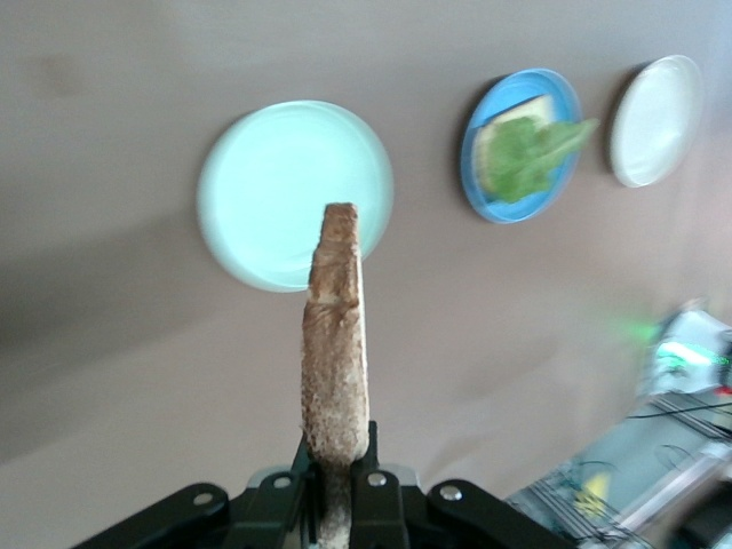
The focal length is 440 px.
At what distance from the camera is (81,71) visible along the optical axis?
14.13 inches

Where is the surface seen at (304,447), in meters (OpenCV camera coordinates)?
(-0.020, 0.051, 0.135)

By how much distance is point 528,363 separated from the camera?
81.4 centimetres

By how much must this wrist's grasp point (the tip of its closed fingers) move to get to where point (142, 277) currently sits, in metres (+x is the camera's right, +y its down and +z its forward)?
(-0.215, -0.064, 0.273)

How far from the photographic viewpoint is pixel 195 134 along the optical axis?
0.415 m

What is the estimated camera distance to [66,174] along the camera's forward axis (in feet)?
1.240

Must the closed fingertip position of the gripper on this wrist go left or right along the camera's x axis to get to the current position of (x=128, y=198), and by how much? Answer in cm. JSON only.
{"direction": "left", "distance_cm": 21.2}

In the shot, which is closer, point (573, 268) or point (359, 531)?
point (359, 531)

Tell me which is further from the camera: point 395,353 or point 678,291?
point 678,291

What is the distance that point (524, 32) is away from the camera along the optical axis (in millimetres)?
555

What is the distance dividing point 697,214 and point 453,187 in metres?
0.667

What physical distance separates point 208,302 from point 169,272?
5.3 cm

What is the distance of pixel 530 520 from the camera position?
0.323 ft

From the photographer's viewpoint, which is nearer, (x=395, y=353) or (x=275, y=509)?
(x=275, y=509)

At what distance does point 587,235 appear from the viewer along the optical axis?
30.05 inches

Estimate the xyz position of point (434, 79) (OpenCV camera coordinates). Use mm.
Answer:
(75, -234, 517)

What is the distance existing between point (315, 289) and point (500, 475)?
91.1 centimetres

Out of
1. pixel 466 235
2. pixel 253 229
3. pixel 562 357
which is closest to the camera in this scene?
pixel 253 229

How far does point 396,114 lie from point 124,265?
332mm

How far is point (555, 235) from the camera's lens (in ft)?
2.370

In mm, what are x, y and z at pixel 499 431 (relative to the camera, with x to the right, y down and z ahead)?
(248, 292, 846)

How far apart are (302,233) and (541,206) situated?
1.199 feet

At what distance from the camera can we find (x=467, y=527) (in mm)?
98

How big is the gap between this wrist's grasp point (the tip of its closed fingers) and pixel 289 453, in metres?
0.491

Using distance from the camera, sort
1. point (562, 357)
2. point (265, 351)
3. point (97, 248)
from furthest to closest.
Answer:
1. point (562, 357)
2. point (265, 351)
3. point (97, 248)

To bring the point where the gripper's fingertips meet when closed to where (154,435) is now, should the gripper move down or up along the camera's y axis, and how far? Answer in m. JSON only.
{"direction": "down", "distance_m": 0.116}

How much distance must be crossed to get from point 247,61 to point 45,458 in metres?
0.448
